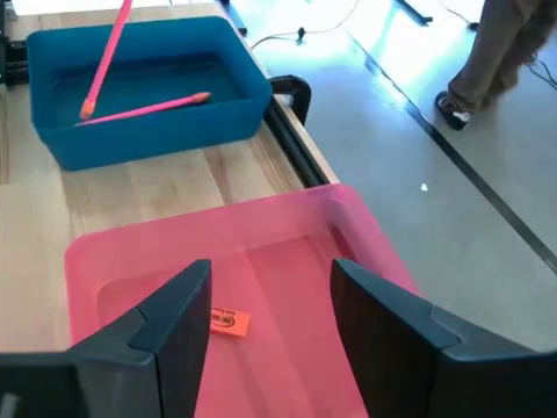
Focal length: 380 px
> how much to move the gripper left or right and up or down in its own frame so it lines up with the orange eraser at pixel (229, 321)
Left 2.1 cm, down 14.8 cm.
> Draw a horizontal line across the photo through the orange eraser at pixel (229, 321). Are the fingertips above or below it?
Above.
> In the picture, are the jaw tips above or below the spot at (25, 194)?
Below.
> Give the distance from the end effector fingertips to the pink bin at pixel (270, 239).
About 27.5 cm.
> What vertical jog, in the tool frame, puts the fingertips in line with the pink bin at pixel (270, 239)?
Down 10.8 cm.
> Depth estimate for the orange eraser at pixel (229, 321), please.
About 32.4 cm.
